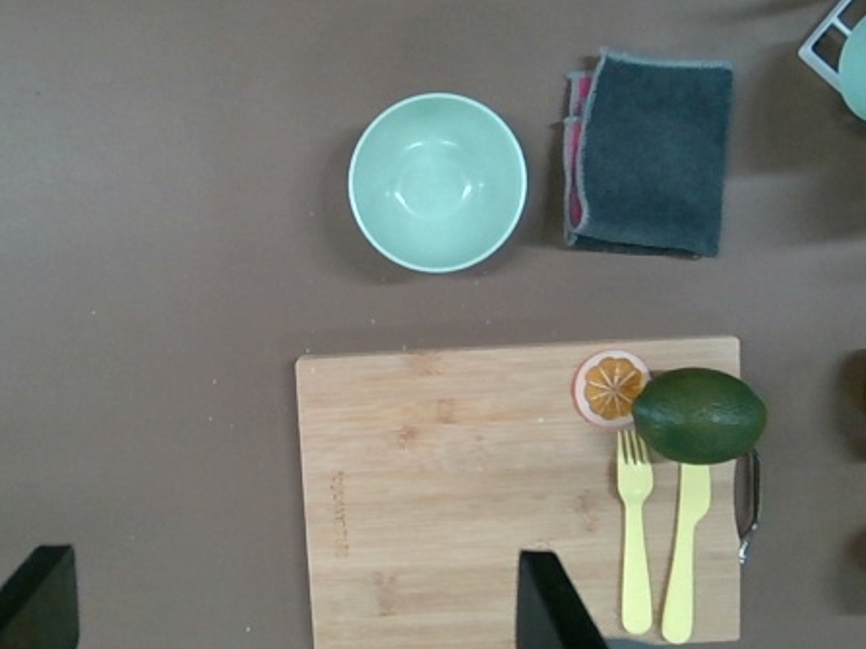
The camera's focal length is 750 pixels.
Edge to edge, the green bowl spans 4.7 inches.
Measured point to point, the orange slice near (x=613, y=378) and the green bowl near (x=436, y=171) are 7.8 inches apart.
